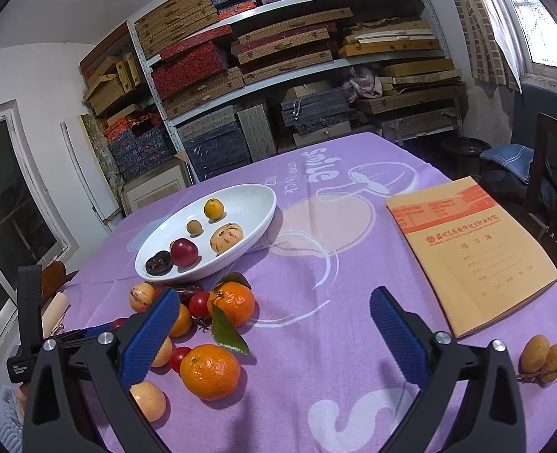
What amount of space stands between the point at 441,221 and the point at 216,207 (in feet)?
1.16

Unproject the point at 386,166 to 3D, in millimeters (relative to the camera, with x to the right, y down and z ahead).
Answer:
(212, -118, 409)

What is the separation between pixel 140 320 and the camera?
0.08 metres

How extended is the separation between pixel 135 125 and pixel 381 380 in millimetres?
1935

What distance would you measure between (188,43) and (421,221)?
1.35 meters

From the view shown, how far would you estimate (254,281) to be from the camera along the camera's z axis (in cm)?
26.1

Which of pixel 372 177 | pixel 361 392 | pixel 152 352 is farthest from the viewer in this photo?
pixel 372 177

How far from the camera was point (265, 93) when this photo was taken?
4.286 feet

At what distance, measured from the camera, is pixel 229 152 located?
139.8cm

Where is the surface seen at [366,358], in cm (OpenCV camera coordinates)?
(6.7, 10.0, 14.6)

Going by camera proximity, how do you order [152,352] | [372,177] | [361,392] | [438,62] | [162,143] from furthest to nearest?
1. [162,143]
2. [438,62]
3. [372,177]
4. [361,392]
5. [152,352]

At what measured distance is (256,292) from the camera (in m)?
0.25

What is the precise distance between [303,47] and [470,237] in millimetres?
1347

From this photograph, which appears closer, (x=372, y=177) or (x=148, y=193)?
(x=372, y=177)

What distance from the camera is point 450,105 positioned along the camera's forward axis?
1.04m

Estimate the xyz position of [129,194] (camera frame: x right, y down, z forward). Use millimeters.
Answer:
(-1083, -232, 1428)

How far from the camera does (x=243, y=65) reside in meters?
1.11

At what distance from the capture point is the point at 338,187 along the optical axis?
39.5 centimetres

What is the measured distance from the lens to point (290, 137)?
142.0 cm

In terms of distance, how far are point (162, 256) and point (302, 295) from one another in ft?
0.73

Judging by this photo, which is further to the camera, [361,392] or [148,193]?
[148,193]

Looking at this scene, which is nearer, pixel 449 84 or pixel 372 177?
pixel 372 177

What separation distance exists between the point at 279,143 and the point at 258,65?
539mm
